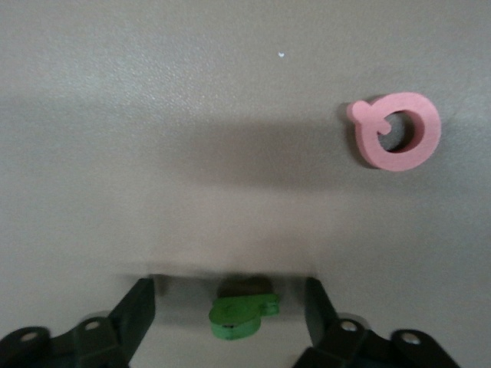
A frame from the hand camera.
Tell me the sideways offset of the green letter near (243,317) relative to the end effector. Tell me briefly.
Answer:
Should be 8mm to the right.
